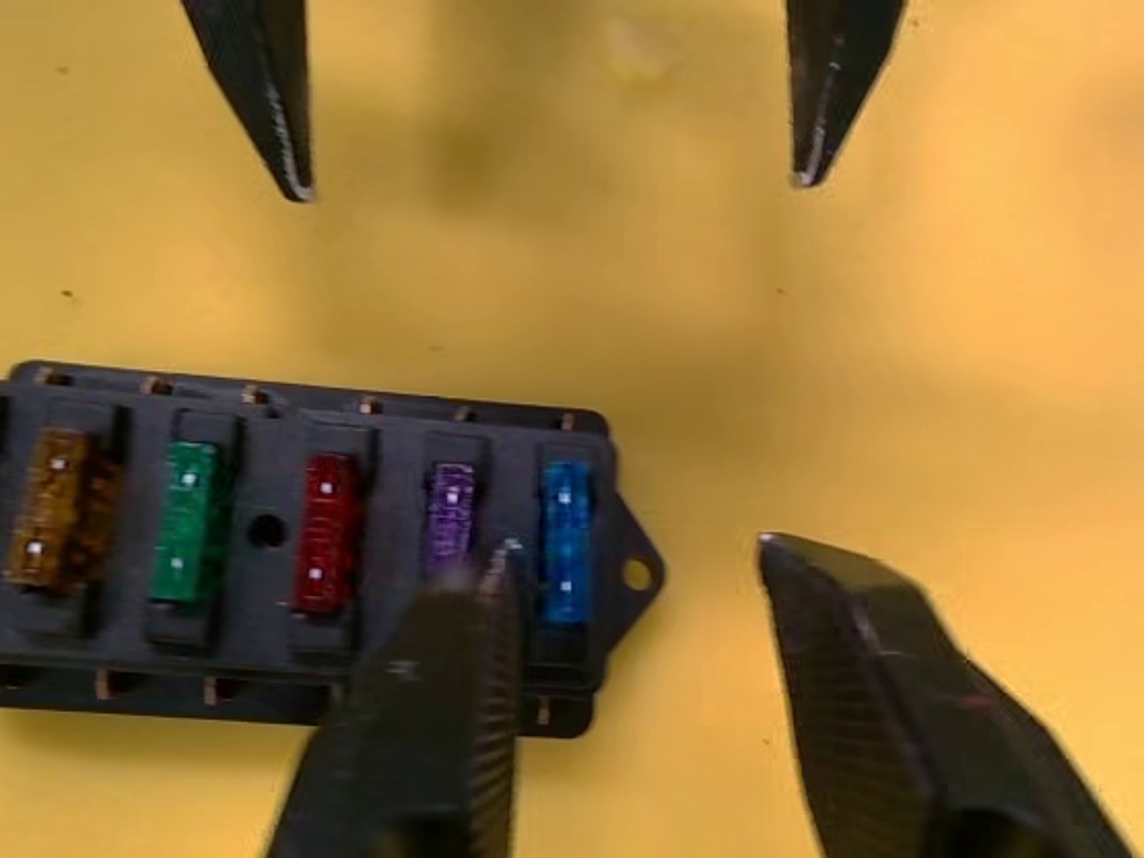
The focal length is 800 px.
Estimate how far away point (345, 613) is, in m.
0.108
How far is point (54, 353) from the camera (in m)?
0.132
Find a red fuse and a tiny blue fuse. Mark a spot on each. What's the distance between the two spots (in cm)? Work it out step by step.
Red fuse: at (330, 531), depth ≈ 10.8 cm
Tiny blue fuse: at (563, 475), depth ≈ 11.3 cm
Difference across the image ≈ 3.2 cm
Depth difference = 11.3 - 10.8 = 0.5 cm
Total distance = sqrt(difference across the image^2 + depth difference^2) = sqrt(3.2^2 + 0.5^2) = 3.2 cm
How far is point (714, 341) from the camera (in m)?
0.144
